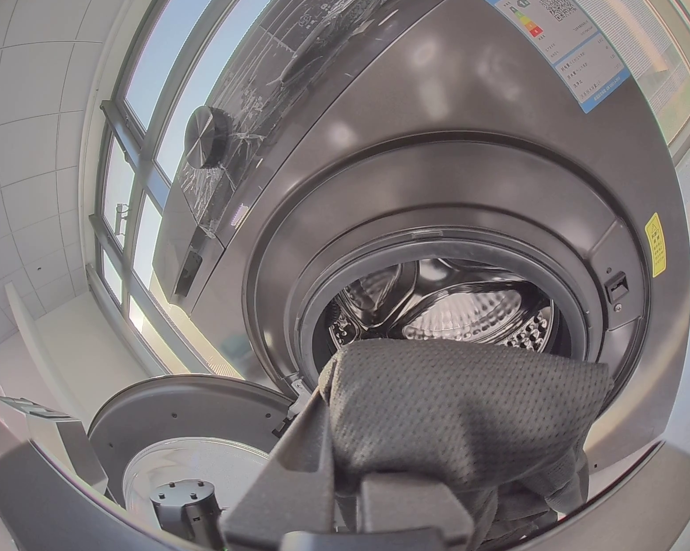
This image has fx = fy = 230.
- point (189, 381) depth: 257 mm
- point (260, 213) farther than point (458, 108) by: 83 mm
- point (529, 173) observed depth: 119 mm
- line length point (514, 106) to point (529, 173): 44 mm
- point (514, 106) depth estimate: 99 mm
- point (208, 425) depth (from camera): 246 mm
- point (156, 195) range from camera: 1238 mm
